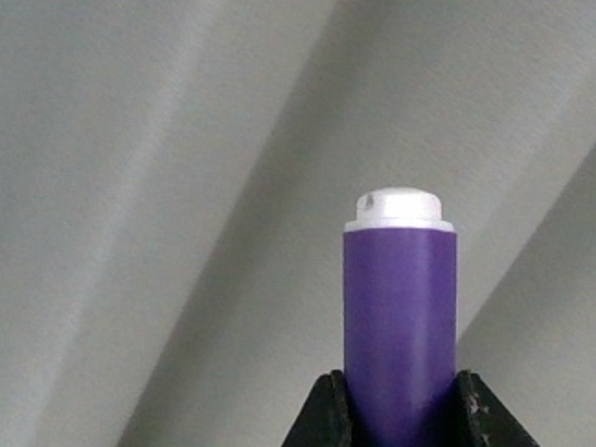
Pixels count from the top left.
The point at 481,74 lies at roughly 31.0 cm from the camera.
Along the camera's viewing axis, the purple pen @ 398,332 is 8.9 cm out.
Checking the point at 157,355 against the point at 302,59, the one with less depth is the point at 302,59.
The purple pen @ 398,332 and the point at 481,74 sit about 24.2 cm from each other.
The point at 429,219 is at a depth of 9.3 cm.
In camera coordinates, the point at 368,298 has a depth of 9.1 cm.
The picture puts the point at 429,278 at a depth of 9.1 cm.
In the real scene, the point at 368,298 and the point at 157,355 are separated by 28.4 cm, point to point.
